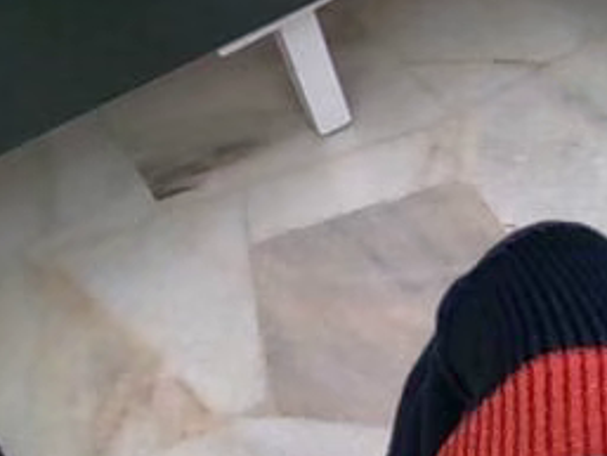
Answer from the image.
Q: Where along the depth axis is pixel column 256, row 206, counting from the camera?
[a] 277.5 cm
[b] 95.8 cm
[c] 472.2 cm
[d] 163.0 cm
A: b
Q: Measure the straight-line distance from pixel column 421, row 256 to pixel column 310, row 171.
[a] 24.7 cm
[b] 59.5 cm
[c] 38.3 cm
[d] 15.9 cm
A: d
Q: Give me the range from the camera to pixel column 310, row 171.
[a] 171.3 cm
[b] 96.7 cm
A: b
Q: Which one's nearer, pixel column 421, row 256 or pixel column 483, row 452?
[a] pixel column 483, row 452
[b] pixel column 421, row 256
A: a
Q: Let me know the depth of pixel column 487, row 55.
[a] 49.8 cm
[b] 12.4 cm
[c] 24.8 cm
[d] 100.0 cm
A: d
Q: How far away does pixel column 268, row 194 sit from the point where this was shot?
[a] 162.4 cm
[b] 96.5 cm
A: b
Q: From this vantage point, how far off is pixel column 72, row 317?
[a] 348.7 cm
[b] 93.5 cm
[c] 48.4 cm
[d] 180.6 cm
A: b
